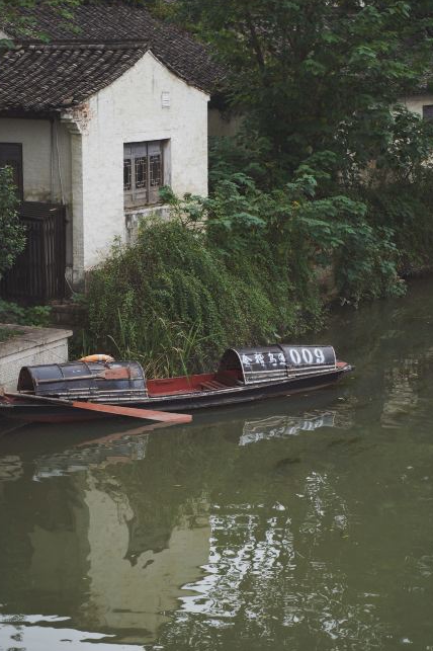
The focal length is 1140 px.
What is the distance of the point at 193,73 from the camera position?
23758 mm

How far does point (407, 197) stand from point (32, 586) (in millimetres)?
14750

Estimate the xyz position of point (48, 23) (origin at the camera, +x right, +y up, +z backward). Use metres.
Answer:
(-3.69, 6.61, -25.09)

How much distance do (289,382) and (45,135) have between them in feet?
16.5

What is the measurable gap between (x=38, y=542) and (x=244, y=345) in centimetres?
605

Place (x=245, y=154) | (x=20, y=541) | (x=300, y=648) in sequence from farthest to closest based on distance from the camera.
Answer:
(x=245, y=154)
(x=20, y=541)
(x=300, y=648)

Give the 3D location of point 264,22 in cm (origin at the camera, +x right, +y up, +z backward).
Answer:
(89, 560, -2120)

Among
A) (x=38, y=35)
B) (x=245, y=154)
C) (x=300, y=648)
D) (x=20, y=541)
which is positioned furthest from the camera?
(x=245, y=154)

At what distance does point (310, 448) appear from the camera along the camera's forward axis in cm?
1374

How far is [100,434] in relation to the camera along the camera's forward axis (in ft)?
46.3

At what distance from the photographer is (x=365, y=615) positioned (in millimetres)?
9343

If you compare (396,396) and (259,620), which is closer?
(259,620)

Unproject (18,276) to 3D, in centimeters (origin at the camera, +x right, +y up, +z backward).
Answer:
(-286, 70, -1652)

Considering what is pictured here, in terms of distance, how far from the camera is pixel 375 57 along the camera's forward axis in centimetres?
1994

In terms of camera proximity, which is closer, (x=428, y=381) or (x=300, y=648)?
(x=300, y=648)

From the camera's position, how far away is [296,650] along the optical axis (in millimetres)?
8755

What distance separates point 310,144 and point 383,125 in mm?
1419

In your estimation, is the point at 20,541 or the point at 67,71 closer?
the point at 20,541

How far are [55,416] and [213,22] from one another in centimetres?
955

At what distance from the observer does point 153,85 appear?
17.2m

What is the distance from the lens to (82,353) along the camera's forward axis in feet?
51.5

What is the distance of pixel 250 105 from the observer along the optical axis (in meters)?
21.9

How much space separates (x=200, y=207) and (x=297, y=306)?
86.7 inches
